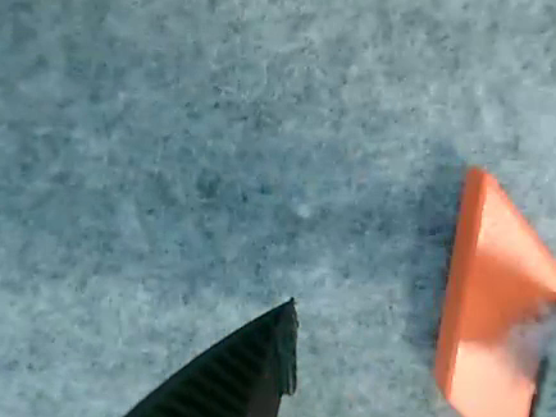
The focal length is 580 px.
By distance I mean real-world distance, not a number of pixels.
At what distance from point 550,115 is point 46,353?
123mm

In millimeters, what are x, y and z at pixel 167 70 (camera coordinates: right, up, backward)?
(-22, 27, -118)

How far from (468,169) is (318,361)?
0.06m

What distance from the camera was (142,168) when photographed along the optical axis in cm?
12.4

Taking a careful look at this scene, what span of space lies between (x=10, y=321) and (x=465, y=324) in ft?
0.34

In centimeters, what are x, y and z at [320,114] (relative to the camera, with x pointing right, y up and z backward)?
(0.9, 1.9, -11.7)

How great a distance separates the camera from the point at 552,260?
0.366 ft

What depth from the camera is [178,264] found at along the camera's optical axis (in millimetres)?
129

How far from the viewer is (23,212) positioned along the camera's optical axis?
0.13m

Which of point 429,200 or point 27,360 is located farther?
point 27,360

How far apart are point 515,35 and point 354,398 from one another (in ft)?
0.28

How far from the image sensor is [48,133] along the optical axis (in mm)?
124

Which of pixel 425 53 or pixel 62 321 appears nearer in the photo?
pixel 425 53

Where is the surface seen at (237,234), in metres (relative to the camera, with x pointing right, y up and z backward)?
(-0.009, -0.006, -0.125)

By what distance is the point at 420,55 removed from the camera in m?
0.11

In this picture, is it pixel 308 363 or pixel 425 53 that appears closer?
pixel 425 53

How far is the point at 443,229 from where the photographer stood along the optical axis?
0.12 metres

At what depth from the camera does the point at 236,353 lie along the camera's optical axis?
0.11 metres

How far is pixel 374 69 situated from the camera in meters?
0.11

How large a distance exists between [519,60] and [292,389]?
8.1 centimetres

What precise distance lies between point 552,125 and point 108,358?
110mm
